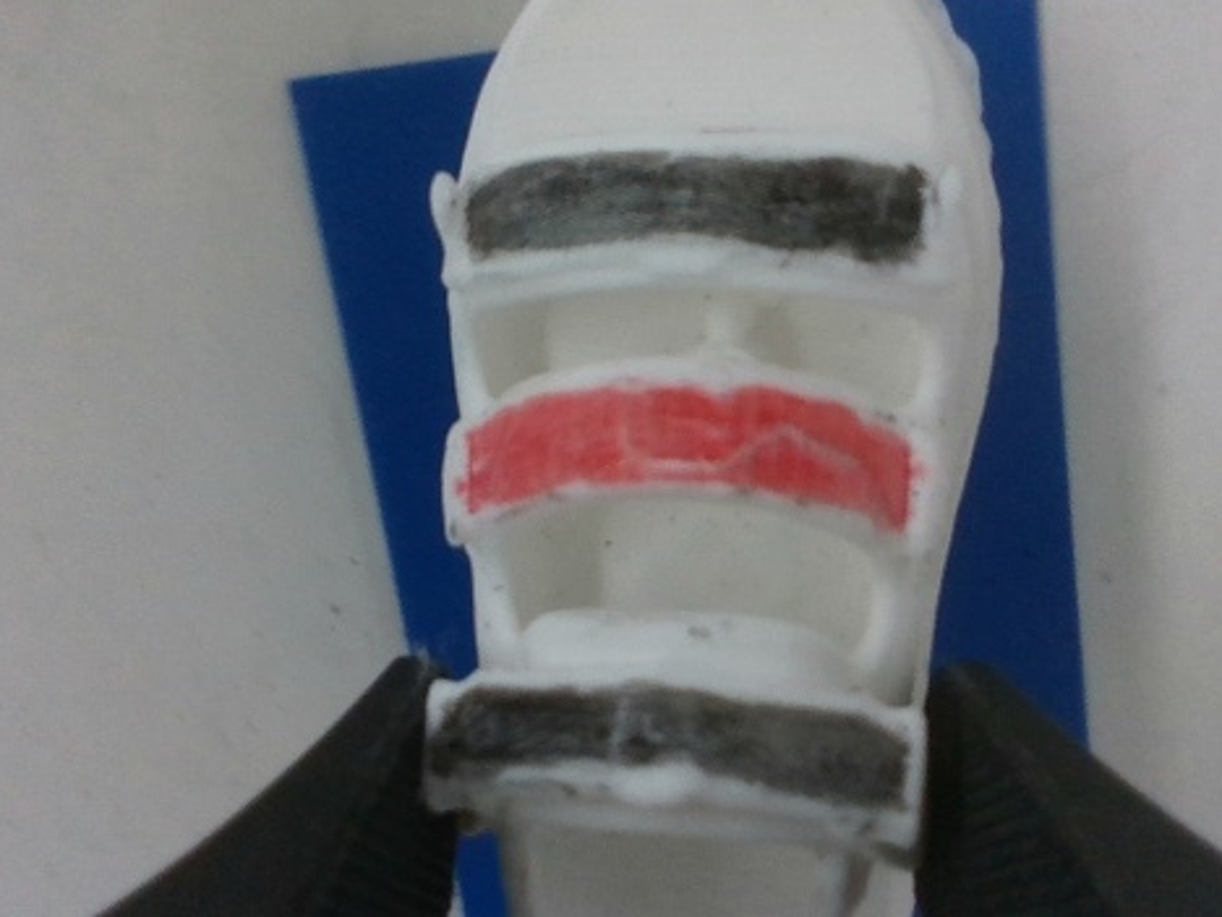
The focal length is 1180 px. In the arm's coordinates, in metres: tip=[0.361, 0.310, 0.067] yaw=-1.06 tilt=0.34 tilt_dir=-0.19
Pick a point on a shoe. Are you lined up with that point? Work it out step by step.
Shoe: pixel (698, 291)
Where the gripper would land: (674, 771)
Offset right in the image ≈ -0.001 m
Offset up in the image ≈ 0.047 m
Image right, in the arm's axes = (cos(yaw), sin(yaw)) = (cos(-1.06), sin(-1.06)) = (0.489, -0.872)
Image up, in the arm's axes = (-sin(yaw), cos(yaw)) = (0.872, 0.489)
Move = offset right · image right + offset up · image up = -0.001 · (0.489, -0.872) + 0.047 · (0.872, 0.489) = (0.040, 0.024) m
Goal = tip + move = (0.361, 0.310) + (0.040, 0.024) = (0.401, 0.334) m
Length of the move = √(0.040² + 0.024²) = 0.047 m
Lined up (within 0.02 m)? 0.047 ≥ 0.02, so no
